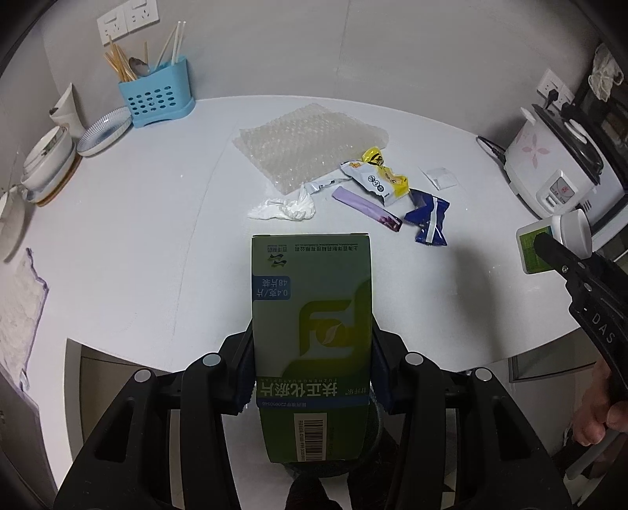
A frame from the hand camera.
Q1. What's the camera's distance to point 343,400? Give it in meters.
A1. Roughly 0.086m.

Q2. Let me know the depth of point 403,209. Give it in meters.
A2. Roughly 0.332m from the viewpoint.

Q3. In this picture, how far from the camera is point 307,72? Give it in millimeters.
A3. About 401mm from the camera.

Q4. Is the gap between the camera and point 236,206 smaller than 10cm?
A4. No

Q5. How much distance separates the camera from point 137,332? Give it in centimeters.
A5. It's about 22.2cm away.

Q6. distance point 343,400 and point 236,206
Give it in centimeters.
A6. Roughly 28.0cm.

